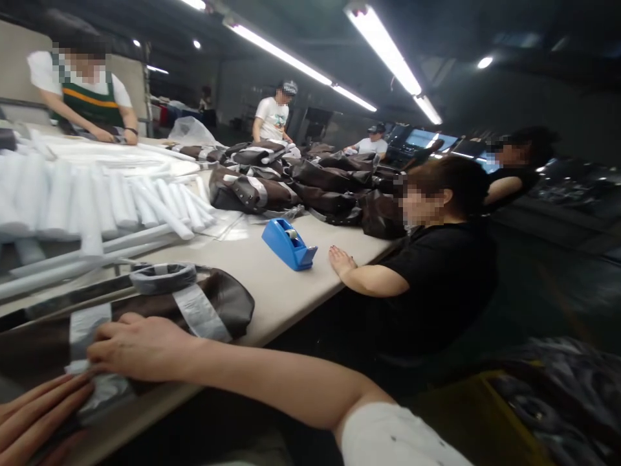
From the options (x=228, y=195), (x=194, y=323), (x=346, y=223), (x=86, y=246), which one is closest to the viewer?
(x=194, y=323)

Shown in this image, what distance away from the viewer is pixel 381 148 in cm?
294.2

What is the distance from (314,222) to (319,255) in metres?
0.27

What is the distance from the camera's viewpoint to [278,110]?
2.14 meters

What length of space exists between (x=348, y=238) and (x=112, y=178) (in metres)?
0.85

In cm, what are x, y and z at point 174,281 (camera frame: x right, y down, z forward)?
(-23.7, 11.2, 34.3)

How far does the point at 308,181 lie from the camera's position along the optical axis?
1020 millimetres

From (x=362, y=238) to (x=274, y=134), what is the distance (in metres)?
2.10

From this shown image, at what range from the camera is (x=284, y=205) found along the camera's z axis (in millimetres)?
904

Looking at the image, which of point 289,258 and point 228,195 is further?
point 228,195

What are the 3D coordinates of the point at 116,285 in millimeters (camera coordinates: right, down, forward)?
(-346, 124, 341)

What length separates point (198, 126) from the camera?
143.6 centimetres

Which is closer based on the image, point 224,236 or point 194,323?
point 194,323

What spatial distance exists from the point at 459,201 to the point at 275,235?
1.735 ft

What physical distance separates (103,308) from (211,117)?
28.981ft

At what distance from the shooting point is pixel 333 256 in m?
0.69

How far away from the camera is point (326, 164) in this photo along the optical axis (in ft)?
5.04

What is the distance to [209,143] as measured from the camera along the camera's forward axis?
60.10 inches

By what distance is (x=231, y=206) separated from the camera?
0.78 meters

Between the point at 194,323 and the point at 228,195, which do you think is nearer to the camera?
the point at 194,323

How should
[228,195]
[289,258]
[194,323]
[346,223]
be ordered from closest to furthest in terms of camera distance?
[194,323]
[289,258]
[228,195]
[346,223]

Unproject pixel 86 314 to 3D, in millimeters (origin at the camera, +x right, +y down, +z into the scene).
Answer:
(-337, 164, 284)

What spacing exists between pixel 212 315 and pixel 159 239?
324mm
